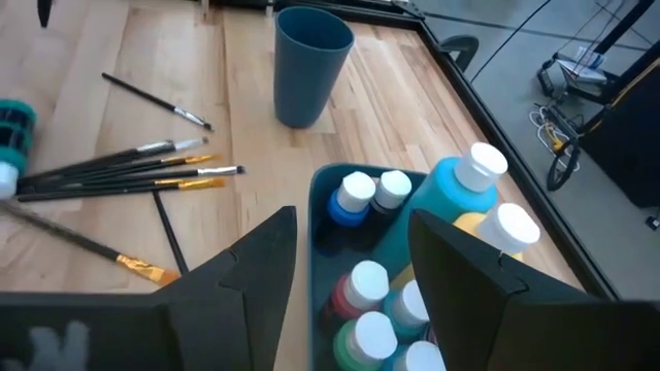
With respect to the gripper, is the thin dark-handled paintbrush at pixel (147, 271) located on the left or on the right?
It's left for the thin dark-handled paintbrush at pixel (147, 271).

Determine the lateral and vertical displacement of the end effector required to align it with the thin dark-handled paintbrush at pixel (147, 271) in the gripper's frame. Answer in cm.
The sideways and vertical offset from the gripper's axis to the thin dark-handled paintbrush at pixel (147, 271) is 16.3 centimetres left and 11.1 centimetres down.

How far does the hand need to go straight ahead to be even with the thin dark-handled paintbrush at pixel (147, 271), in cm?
It's 14.2 centimetres.

